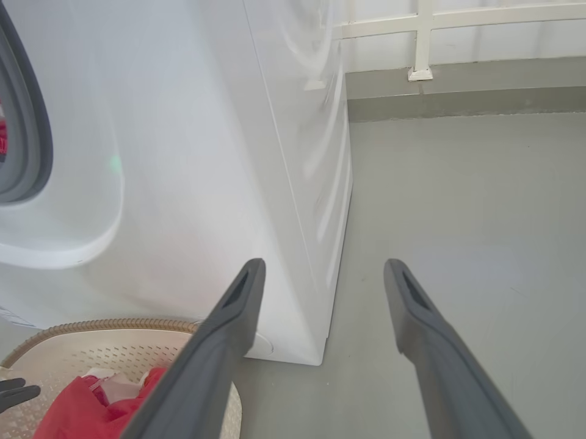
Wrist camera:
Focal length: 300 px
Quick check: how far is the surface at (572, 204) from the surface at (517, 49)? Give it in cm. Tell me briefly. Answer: About 60.4 centimetres.
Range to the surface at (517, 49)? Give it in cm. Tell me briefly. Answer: Maybe 82.9 centimetres.
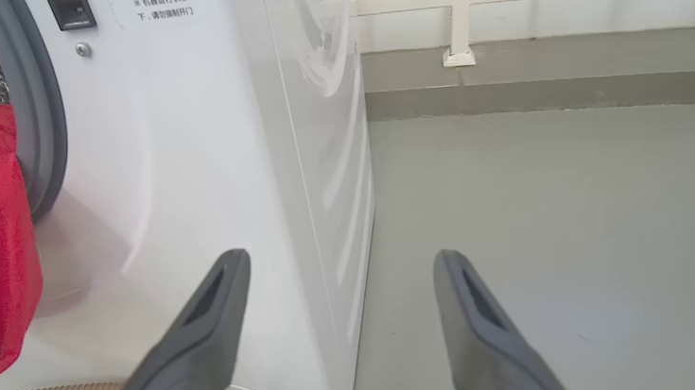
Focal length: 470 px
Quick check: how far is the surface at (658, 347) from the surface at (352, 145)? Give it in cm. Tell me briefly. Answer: About 41.5 centimetres.
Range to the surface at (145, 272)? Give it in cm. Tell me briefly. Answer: Maybe 33.2 centimetres.
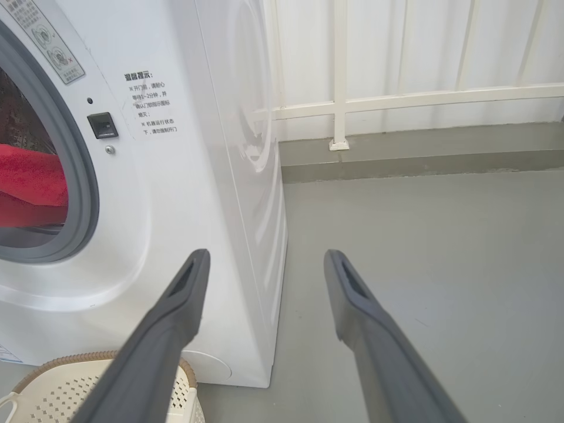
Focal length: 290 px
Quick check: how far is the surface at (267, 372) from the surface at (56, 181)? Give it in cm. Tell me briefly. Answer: About 38.8 centimetres.
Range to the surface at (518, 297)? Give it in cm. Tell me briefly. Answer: Maybe 58.3 centimetres.
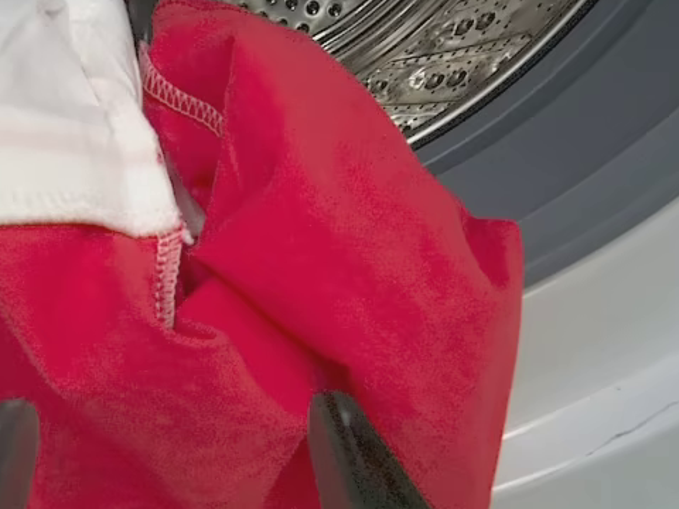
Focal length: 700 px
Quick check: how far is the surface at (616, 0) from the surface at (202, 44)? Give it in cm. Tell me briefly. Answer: About 12.6 centimetres.
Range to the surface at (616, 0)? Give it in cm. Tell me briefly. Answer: Maybe 22.2 centimetres.
